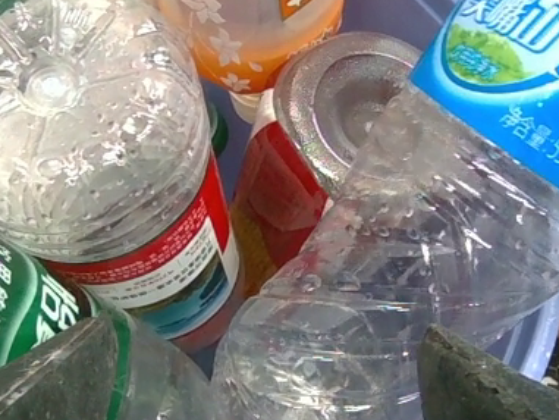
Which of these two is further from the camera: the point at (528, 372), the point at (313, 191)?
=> the point at (313, 191)
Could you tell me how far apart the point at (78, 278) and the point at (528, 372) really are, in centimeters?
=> approximately 11.6 centimetres
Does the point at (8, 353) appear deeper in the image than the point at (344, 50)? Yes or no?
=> no
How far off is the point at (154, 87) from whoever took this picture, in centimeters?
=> approximately 14.3 centimetres
